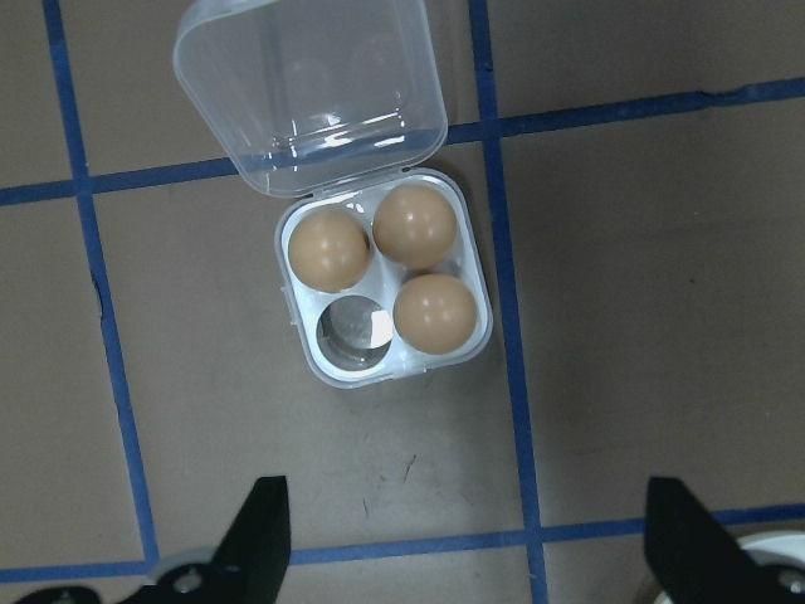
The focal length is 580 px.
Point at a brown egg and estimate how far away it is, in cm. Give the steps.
Position in the image: (434, 307)
Edge pixels: (394, 314), (477, 314)
Size in the image = 477 - 394 = 83 px
Real size ≈ 4.1 cm
Distance = focal length · real size / size in the image = 580 · 4.1 / 83 = 28.7 cm
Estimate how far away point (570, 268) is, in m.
0.33
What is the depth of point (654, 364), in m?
0.33
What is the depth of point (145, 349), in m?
0.34
